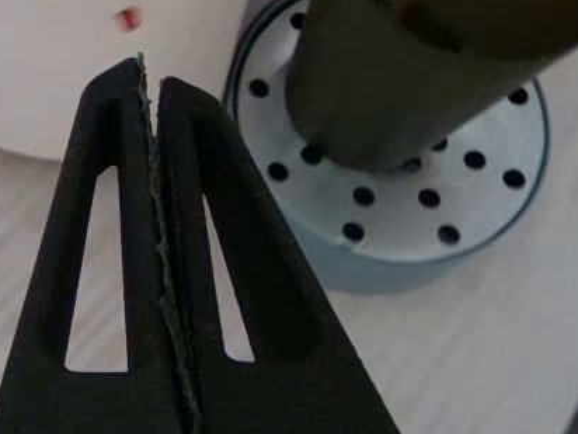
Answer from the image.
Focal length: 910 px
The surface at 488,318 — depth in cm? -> The surface at 488,318 appears at a camera distance of 39.4 cm.
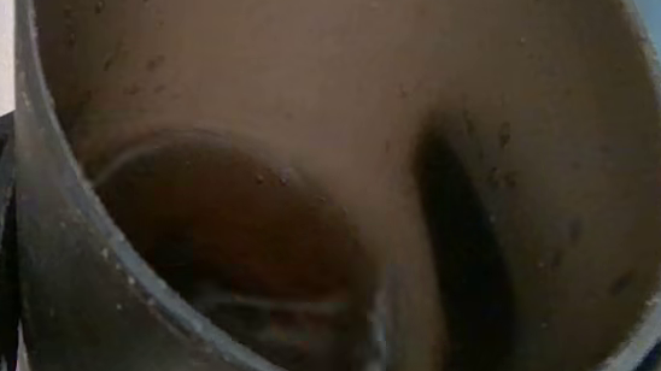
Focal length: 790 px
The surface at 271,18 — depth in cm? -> The surface at 271,18 appears at a camera distance of 10.4 cm.
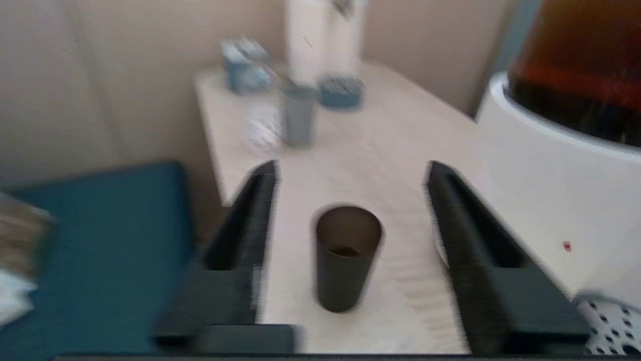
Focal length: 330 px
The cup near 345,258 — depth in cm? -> The cup near 345,258 appears at a camera distance of 32.0 cm.
